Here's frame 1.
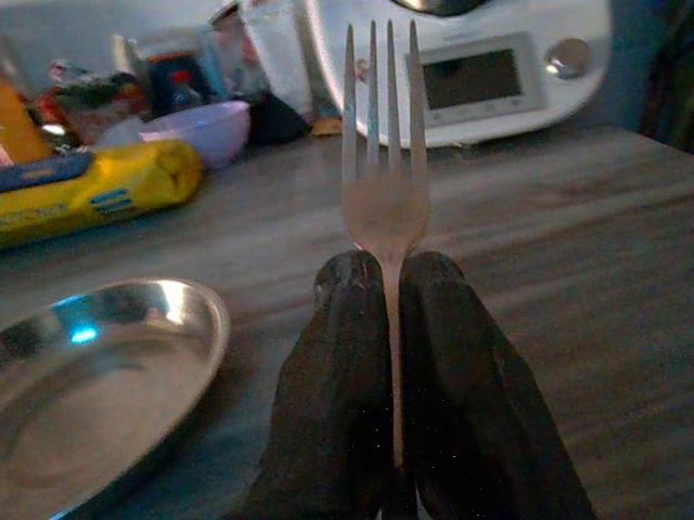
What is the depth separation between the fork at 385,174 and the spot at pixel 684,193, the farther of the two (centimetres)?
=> Something like 16.7 centimeters.
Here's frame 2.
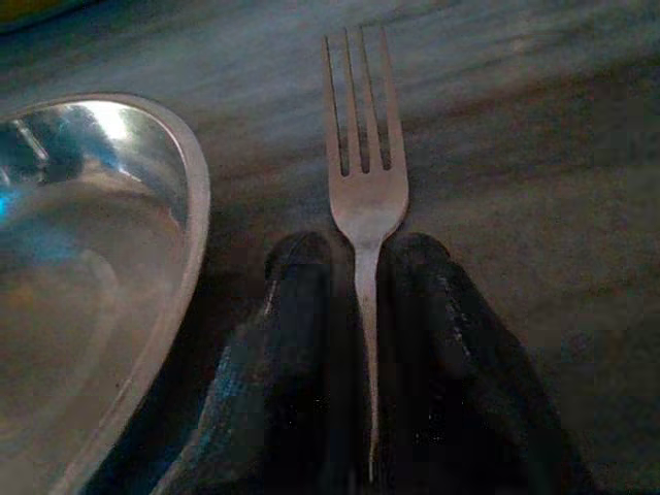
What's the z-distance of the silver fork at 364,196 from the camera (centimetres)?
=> Close to 12.4 centimeters.
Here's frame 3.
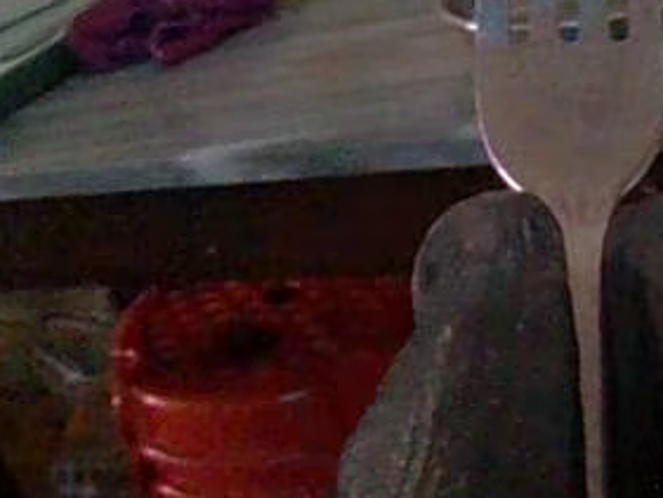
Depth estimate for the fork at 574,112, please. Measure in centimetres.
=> It's roughly 11.1 centimeters from the lens.
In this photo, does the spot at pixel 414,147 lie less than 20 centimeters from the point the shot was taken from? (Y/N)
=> N
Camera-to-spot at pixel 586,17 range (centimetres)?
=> The depth is 11.9 centimeters.
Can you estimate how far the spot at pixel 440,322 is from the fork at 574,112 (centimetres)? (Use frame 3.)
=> I get 4.6 centimeters.
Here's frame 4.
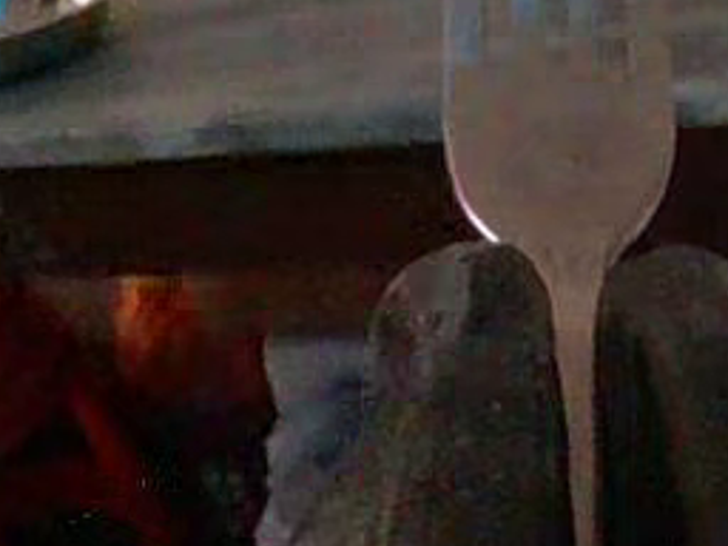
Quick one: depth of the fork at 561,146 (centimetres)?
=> Roughly 11.5 centimeters.
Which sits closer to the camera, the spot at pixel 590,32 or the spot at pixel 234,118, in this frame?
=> It's the spot at pixel 590,32.
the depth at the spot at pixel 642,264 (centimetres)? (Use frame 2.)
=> That's 9.1 centimeters.
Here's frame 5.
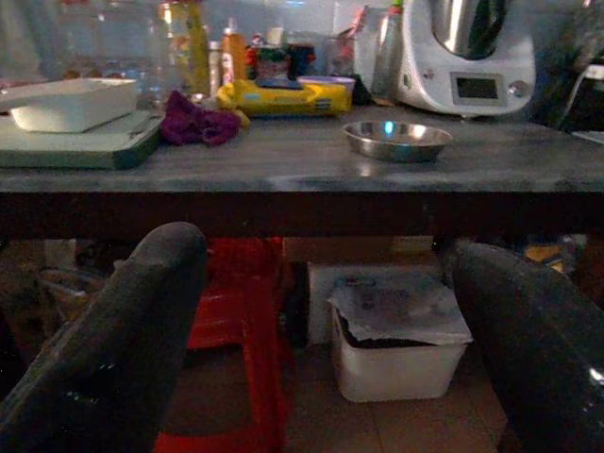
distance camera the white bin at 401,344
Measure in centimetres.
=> Maybe 90.8 centimeters.
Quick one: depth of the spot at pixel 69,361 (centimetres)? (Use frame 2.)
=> Roughly 11.6 centimeters from the viewpoint.
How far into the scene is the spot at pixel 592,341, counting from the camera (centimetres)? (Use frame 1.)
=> It's 19.3 centimeters away.
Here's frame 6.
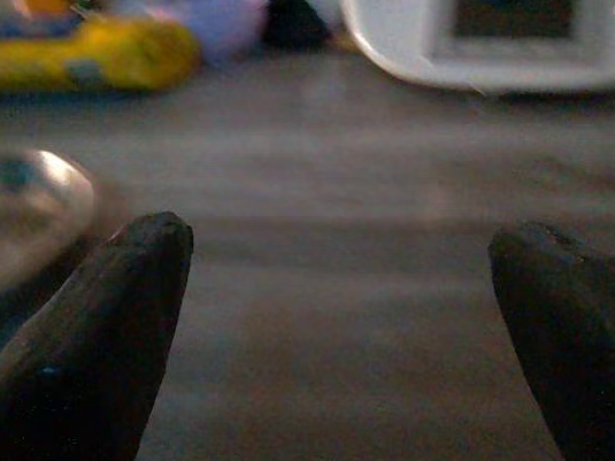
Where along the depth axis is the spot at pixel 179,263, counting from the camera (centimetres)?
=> Maybe 9.4 centimeters.
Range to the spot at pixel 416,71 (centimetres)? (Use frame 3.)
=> Depth: 49.3 centimeters.
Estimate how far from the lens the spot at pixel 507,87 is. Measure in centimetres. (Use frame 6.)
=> The depth is 35.5 centimeters.
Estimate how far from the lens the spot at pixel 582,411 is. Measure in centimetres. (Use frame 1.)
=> It's 16.5 centimeters away.
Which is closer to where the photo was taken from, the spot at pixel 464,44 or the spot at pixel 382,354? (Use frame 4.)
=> The closer one is the spot at pixel 382,354.
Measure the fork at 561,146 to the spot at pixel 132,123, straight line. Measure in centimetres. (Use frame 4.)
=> approx 43.9 centimeters
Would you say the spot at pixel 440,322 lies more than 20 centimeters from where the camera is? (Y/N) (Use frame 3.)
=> N
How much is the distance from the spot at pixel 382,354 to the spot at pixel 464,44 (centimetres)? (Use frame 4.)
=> ~5.3 centimeters
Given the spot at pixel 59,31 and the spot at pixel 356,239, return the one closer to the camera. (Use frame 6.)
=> Closer: the spot at pixel 356,239
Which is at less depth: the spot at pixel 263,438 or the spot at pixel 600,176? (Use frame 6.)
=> The spot at pixel 263,438 is closer.
